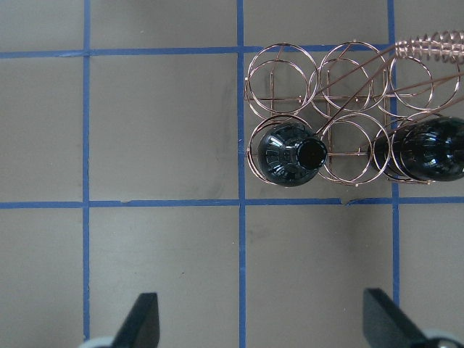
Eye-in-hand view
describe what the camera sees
A copper-coloured wire rack holding two dark bottles sits on a grey surface marked with a grid of blue lines, with dark gripper tips at the bottom edge.
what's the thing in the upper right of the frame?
copper-coloured wire rack
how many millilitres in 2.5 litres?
2500 mL
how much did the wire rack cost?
Can't tell its price from the photo.
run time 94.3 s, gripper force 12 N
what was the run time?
The run time was 94.3 s.
Say how far the tool tip is from the basket located at (326, 101). Reply in plain English.
0.420 metres from the fingertips.
